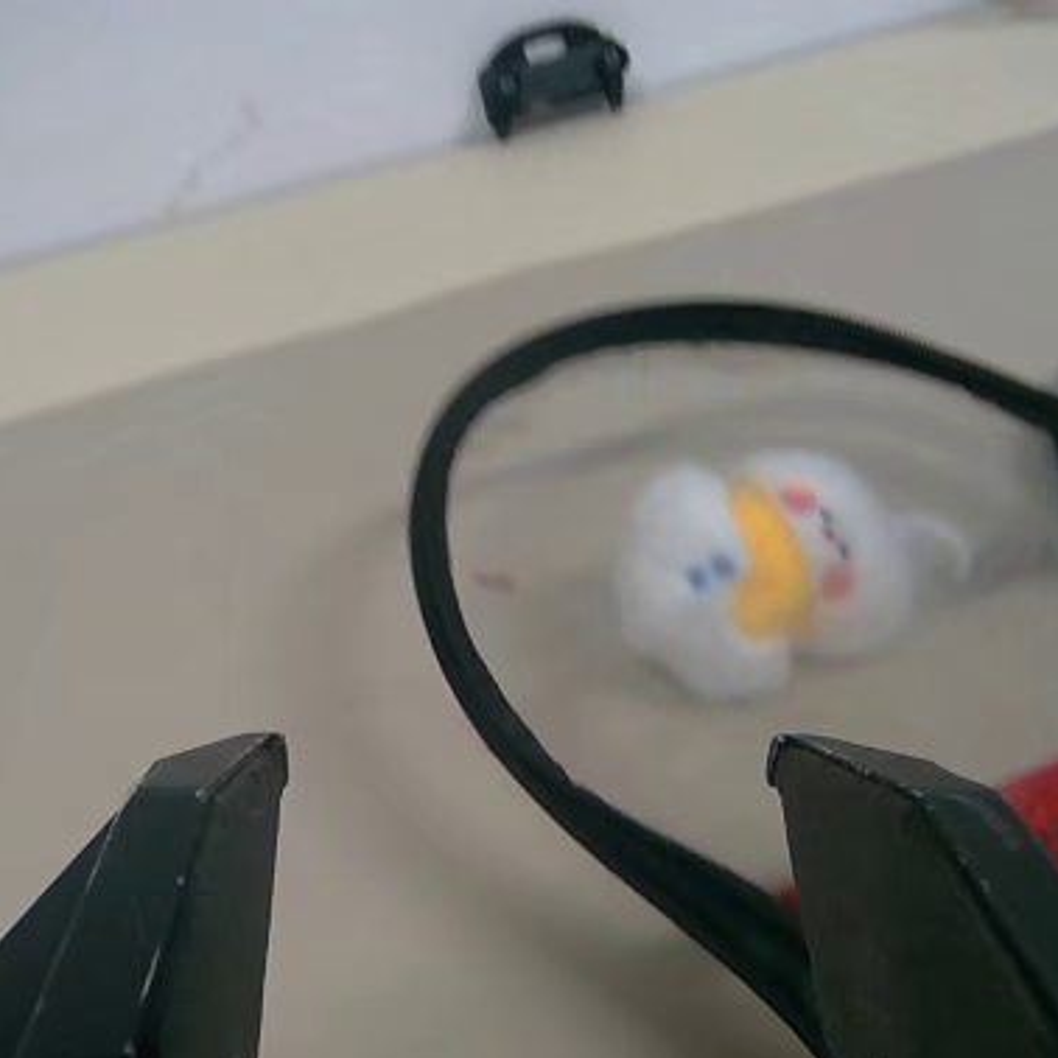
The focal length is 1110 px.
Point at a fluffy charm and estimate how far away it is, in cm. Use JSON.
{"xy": [773, 561], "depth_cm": 21.2}
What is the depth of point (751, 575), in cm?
21.2
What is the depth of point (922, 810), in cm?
7.6
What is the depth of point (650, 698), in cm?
24.0
